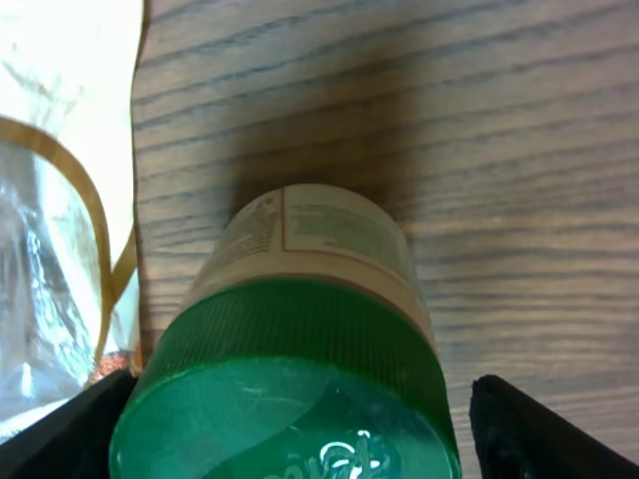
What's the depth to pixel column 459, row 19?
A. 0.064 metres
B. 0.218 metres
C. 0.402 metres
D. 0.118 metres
D
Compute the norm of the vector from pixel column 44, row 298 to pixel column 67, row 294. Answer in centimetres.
0.7 centimetres
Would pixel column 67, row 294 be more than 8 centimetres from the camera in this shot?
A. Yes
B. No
A
